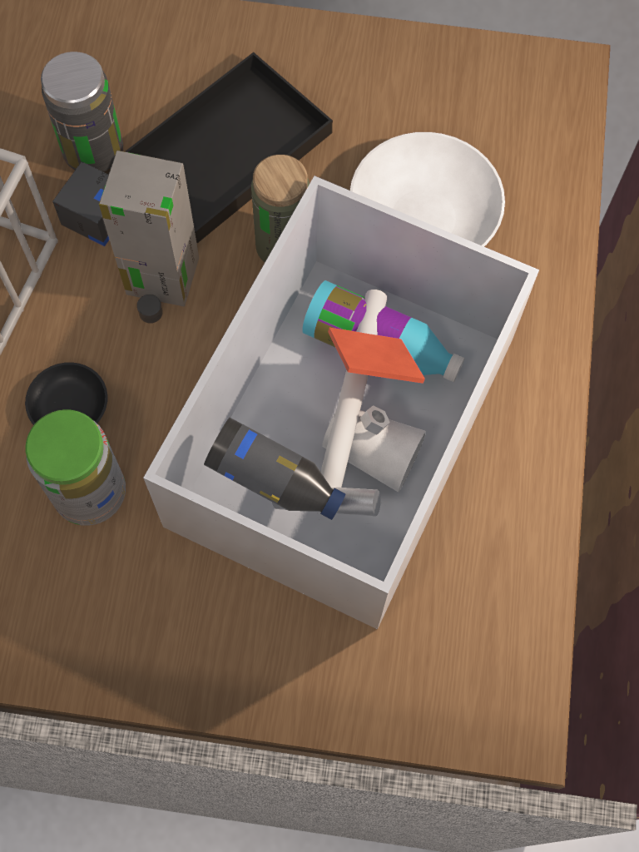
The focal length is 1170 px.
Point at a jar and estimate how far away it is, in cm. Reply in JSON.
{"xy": [81, 110], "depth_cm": 133.5}
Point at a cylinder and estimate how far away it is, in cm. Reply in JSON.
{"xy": [150, 309], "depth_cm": 136.5}
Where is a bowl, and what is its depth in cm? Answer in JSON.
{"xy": [66, 392], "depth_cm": 134.5}
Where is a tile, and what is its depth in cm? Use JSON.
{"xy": [375, 355], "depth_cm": 124.4}
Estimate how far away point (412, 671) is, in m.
1.239
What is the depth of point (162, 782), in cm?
124.7
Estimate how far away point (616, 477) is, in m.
1.570
